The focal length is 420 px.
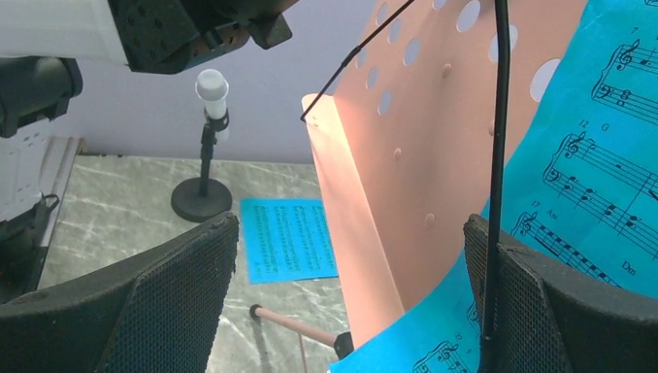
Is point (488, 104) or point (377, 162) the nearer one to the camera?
point (488, 104)

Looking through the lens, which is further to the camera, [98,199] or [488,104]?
[98,199]

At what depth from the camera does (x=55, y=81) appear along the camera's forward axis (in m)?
0.445

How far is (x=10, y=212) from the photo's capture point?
0.572 m

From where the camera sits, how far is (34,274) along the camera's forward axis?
0.677 meters

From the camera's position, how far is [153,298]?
98 mm

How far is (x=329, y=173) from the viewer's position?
1.073 ft

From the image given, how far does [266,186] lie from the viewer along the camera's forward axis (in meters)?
0.951

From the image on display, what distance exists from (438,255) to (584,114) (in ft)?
0.353

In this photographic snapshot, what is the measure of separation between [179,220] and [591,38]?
778 mm

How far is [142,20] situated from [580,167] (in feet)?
0.863

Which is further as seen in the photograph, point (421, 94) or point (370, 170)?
point (370, 170)

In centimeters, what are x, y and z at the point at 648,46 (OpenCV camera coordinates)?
(12.2, -5.3, 14.8)

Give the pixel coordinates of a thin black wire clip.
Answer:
(498, 133)

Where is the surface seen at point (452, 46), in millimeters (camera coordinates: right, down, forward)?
(77, -87, 253)

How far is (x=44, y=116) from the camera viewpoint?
0.469 meters

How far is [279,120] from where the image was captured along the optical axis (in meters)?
0.983

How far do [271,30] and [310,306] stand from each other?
578 millimetres
